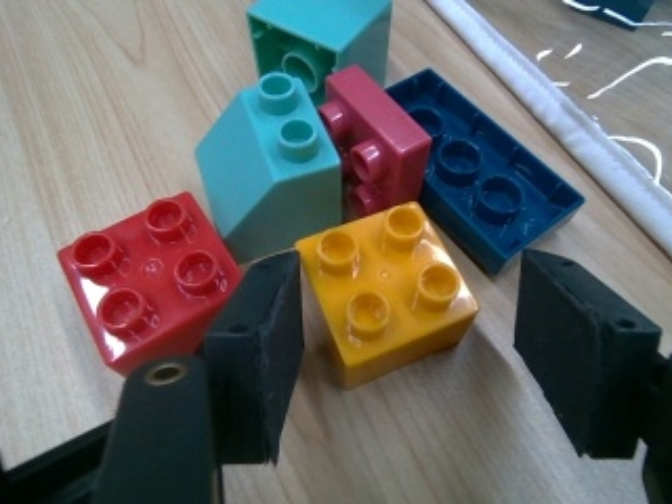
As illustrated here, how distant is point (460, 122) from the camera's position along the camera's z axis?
0.451ft

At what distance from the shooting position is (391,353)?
95 millimetres

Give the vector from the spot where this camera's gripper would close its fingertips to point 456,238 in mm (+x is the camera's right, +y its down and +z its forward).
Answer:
(15, -10, 13)

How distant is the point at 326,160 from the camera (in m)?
0.10

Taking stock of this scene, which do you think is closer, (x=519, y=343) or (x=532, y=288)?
(x=532, y=288)

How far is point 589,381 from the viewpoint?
0.07 metres

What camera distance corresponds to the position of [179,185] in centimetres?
13.8

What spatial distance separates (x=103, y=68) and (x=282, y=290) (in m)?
0.13

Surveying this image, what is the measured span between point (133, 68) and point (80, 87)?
1.8 centimetres

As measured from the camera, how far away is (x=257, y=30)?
0.435 ft

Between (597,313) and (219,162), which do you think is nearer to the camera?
(597,313)

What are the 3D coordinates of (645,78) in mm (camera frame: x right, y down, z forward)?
(115, -64, 159)

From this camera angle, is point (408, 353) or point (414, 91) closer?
point (408, 353)

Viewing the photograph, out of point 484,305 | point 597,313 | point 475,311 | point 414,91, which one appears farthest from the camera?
point 414,91

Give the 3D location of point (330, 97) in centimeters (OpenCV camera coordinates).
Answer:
(-0.1, -4.0, 11.7)

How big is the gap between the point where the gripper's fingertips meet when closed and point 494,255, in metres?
0.02

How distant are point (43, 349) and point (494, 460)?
108 millimetres

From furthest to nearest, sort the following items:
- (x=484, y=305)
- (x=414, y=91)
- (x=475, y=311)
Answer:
(x=414, y=91) → (x=484, y=305) → (x=475, y=311)

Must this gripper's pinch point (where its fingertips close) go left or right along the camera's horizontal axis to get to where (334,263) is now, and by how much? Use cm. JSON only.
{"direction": "left", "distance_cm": 1.8}

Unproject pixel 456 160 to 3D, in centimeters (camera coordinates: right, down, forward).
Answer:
(3.5, -2.7, 13.0)

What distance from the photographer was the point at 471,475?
9.7 centimetres

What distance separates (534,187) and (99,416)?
0.12 meters

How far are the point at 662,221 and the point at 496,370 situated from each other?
0.07m

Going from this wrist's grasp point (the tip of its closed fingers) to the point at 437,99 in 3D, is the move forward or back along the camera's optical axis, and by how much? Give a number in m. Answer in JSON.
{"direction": "forward", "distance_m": 0.030}

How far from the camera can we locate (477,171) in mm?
124

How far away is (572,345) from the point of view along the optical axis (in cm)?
7.1

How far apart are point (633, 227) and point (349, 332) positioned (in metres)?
0.10
